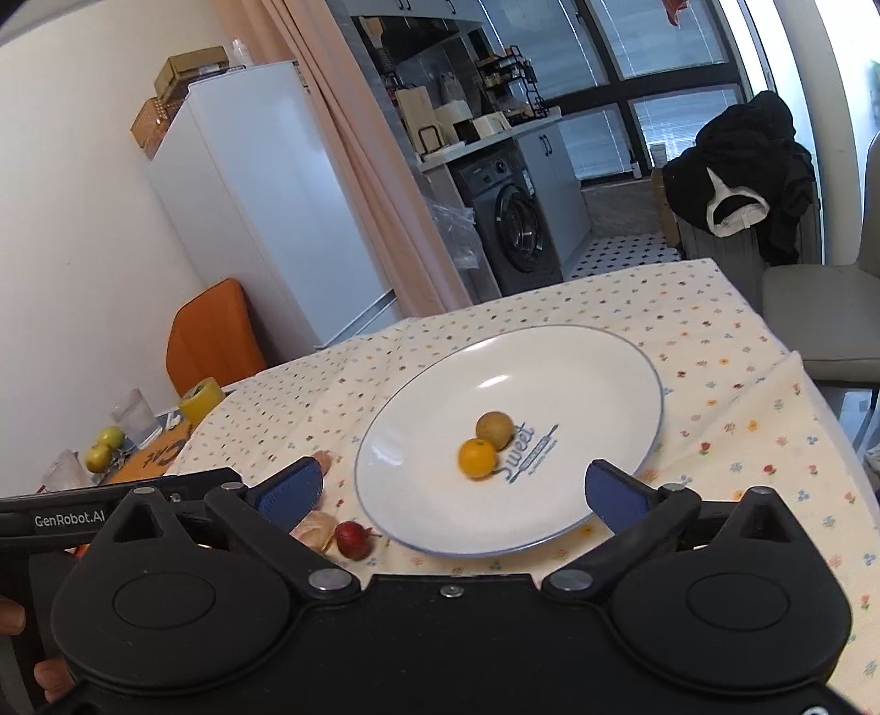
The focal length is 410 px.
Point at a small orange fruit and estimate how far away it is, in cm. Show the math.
Position in the image: (477, 458)
Edge pixels: (467, 440), (486, 477)
Size in the image = sqrt((486 - 467)^2 + (477 - 440)^2) = 42 px
Real size ≈ 2.7 cm
Depth = focal length * real size / size in the image = 410 * 2.7 / 42 = 26.4 cm
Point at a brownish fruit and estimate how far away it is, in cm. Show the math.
Position in the image: (495, 430)
Edge pixels: (480, 417), (511, 440)
Size in the image = sqrt((511 - 480)^2 + (440 - 417)^2) = 39 px
Real size ≈ 2.7 cm
Depth = focal length * real size / size in the image = 410 * 2.7 / 39 = 28.4 cm
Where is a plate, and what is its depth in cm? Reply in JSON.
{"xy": [605, 363], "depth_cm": 27.3}
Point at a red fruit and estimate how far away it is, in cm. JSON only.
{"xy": [353, 540], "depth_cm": 23.8}
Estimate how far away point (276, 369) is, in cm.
63.5
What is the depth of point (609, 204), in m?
2.39
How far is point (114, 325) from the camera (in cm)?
102.5
